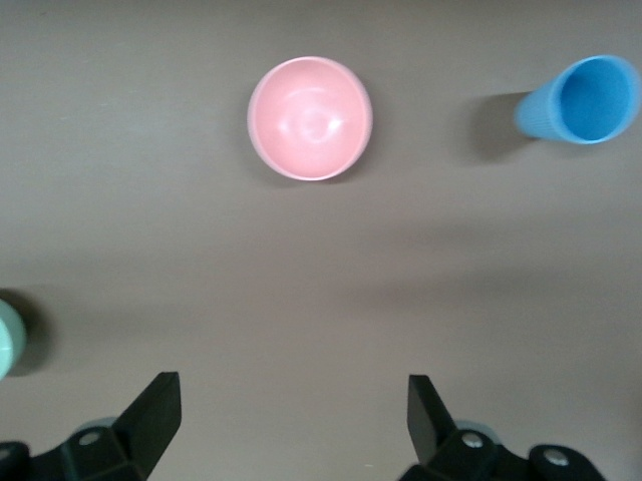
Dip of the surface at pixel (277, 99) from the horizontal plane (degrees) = 46
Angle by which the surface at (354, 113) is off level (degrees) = 50
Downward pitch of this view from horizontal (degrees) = 79
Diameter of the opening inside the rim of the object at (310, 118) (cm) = 12.8
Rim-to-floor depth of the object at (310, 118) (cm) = 4.1
